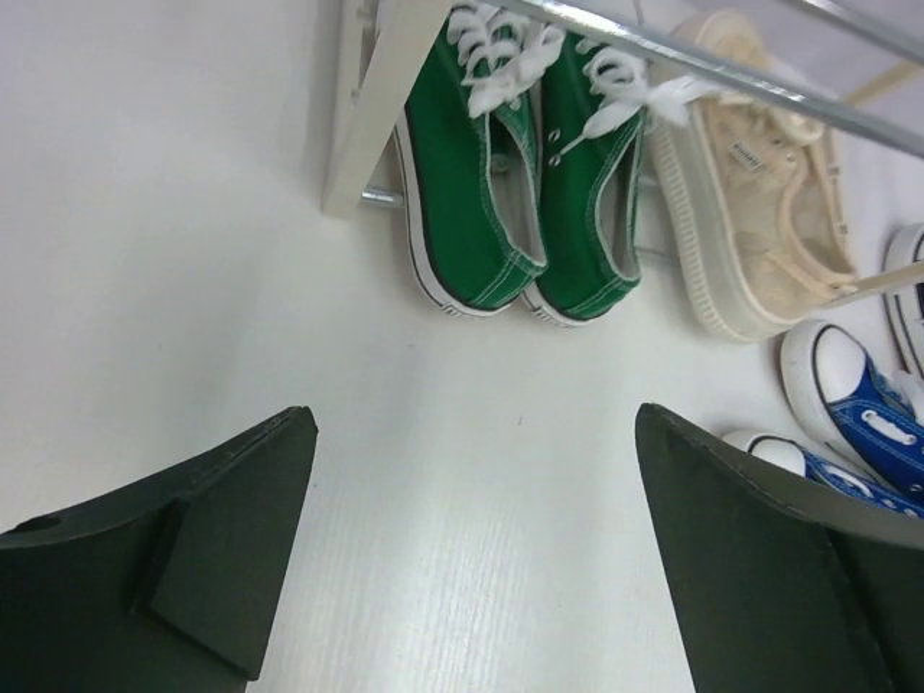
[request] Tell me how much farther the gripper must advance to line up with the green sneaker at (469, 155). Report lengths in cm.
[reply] 18.7
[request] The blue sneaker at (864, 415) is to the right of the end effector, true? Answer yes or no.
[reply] yes
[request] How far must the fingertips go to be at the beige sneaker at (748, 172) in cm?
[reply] 30.9
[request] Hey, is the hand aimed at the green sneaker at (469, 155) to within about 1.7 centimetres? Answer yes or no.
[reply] no
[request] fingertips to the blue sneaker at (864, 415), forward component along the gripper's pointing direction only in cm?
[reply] 16.1
